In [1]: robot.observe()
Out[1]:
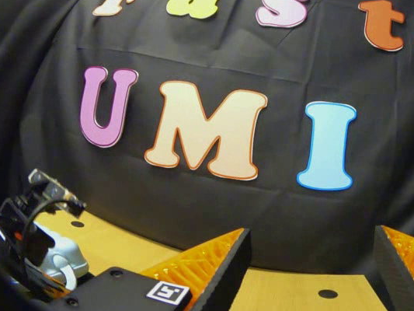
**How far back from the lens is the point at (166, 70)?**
0.808 metres

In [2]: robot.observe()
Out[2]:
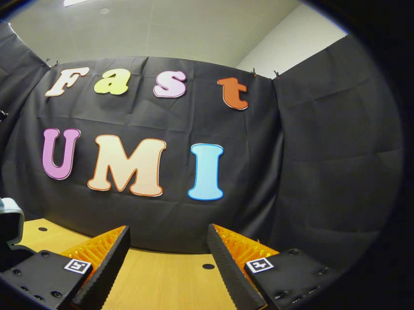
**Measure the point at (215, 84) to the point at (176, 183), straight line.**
0.729 metres

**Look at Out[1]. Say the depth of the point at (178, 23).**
0.827 metres

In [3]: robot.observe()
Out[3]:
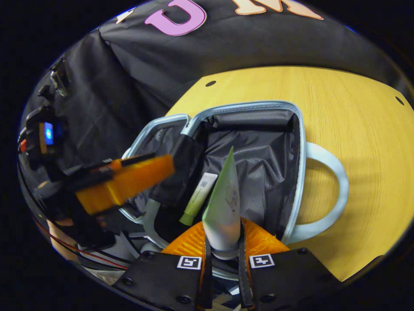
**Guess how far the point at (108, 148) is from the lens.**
0.835 metres

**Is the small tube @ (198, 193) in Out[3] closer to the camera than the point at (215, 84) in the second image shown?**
yep

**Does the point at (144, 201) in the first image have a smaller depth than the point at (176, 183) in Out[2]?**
nope

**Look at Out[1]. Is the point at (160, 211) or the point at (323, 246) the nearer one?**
the point at (323, 246)

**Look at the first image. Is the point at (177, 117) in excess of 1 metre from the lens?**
nope

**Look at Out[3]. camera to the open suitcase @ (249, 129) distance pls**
0.297 metres

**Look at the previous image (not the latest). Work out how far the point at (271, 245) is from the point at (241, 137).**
0.782 metres

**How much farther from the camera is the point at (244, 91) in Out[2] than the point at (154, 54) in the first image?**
0.146 metres

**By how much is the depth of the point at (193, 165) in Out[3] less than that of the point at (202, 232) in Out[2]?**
0.380 metres

